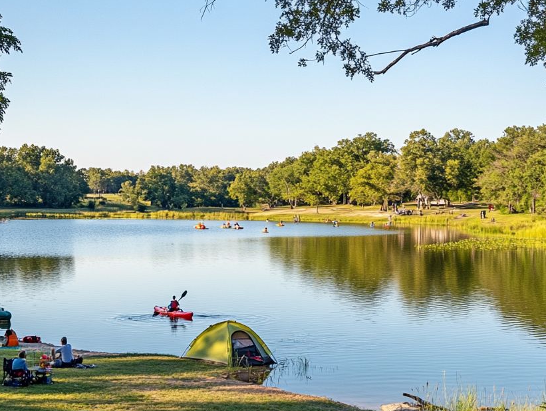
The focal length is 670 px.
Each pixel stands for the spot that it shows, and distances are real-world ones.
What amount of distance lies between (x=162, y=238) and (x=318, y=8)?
6849 cm

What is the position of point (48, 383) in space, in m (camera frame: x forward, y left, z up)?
(14.30, 4.89, -3.87)

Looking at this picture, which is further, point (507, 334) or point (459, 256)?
point (459, 256)

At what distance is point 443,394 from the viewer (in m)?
16.7

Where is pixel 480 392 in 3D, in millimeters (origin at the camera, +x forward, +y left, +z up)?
(17272, -5292, -4772)

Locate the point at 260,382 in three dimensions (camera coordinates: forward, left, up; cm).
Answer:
(1787, 34, -474)

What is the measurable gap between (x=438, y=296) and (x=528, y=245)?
27729 millimetres

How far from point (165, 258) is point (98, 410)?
41.0 metres

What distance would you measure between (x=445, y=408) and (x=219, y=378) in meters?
5.61

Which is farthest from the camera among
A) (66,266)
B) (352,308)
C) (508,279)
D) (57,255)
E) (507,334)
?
(57,255)

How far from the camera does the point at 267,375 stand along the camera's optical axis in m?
18.8

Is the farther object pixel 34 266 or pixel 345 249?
pixel 345 249

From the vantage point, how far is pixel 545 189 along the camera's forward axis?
2841 inches

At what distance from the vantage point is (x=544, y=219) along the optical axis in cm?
7622

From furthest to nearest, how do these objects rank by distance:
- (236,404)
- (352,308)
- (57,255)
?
(57,255) → (352,308) → (236,404)

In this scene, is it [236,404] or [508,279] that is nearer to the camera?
[236,404]

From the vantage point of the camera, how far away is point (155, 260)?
51.4m

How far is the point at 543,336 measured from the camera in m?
24.8

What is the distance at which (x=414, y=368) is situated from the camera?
19896 millimetres

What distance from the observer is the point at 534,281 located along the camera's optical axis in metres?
37.7

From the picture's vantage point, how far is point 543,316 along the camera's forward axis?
93.5ft

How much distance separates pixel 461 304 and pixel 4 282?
24.5m

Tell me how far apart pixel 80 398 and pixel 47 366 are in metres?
2.63
